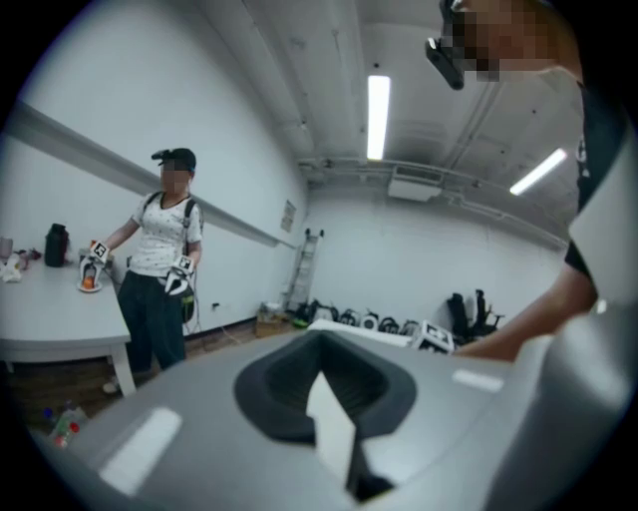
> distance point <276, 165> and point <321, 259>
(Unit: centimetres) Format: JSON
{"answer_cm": 195.9}
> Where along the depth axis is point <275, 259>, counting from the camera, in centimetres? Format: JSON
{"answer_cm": 264.8}
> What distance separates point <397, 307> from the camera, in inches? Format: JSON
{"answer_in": 104.8}
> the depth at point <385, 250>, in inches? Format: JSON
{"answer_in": 113.6}
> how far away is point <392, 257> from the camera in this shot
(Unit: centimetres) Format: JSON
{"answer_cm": 282.9}
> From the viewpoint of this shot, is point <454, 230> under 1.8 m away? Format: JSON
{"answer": false}
